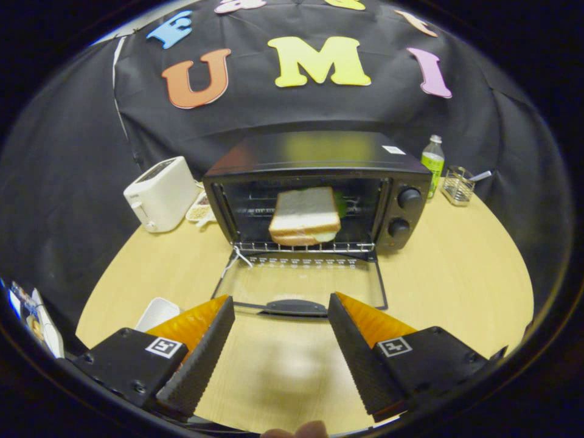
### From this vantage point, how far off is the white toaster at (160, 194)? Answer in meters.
~0.397 meters

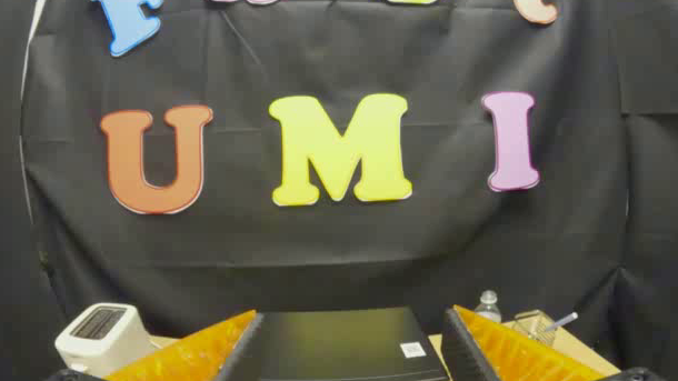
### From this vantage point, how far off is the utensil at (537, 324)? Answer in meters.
~0.678 meters

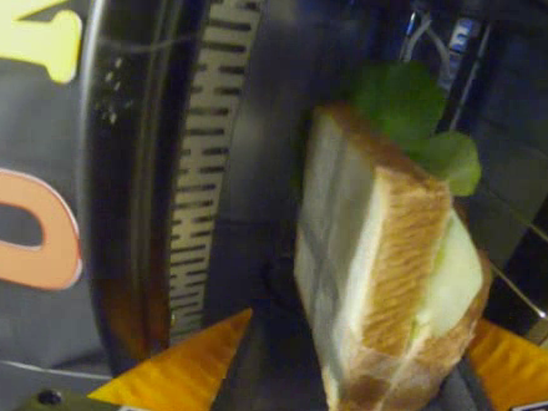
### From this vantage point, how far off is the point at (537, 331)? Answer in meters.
~0.150 meters

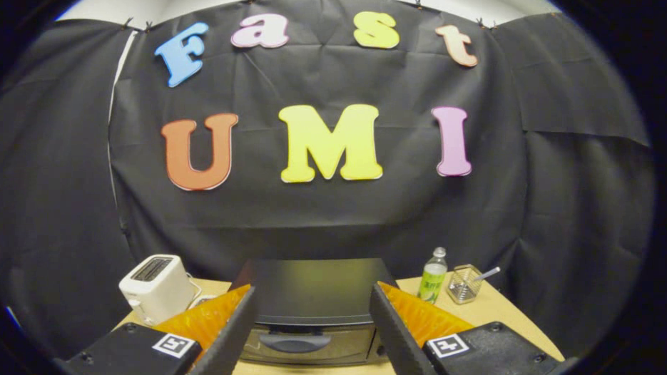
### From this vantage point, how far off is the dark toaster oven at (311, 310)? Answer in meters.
~0.312 meters

